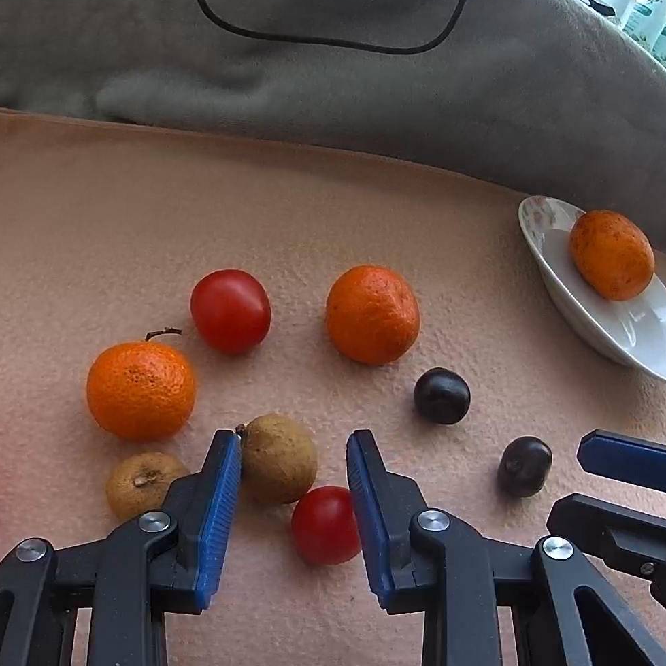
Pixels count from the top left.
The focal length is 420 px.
After applying np.flipud to the image, which would appear higher, the small red tomato @ (322, 522) or the large orange @ (371, 310)? Answer in JSON.
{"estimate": "the small red tomato"}
In photo terms, if a rope tied to the peach cloth @ (35, 243) is pulled rightwards, does the peach cloth @ (35, 243) move away from the centre or toward the centre? Answer in JSON.
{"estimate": "toward the centre"}
